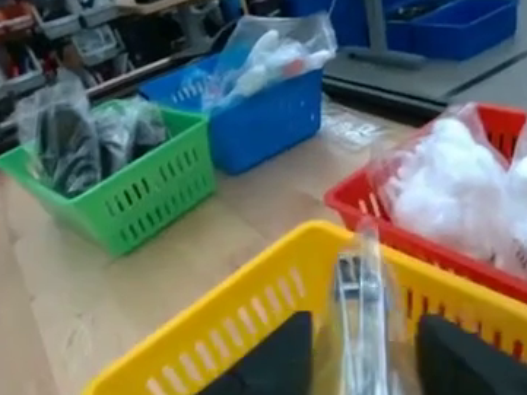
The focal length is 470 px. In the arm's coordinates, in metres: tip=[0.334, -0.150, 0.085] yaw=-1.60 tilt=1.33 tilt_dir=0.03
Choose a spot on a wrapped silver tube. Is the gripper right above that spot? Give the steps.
Wrapped silver tube: pixel (361, 347)
Spot straight below the gripper: (361, 328)
Gap right in the image ≈ -0.001 m
Gap up in the image ≈ -0.004 m
Image right, in the arm's axes = (cos(yaw), sin(yaw)) = (cos(-1.60), sin(-1.60)) = (-0.029, -1.000)
Image up, in the arm's axes = (-sin(yaw), cos(yaw)) = (1.000, -0.029)
Move = gap right × image right + gap up × image up = -0.001 × (-0.029, -1.000) + (-0.004) × (1.000, -0.029) = (-0.004, 0.001) m
Target = tip + move = (0.334, -0.150) + (-0.004, 0.001) = (0.330, -0.149) m
Distance to move = √((-0.004)² + 0.001²) = 0.004 m
Lined up (within 0.02 m)? 0.004 < 0.02, so yes
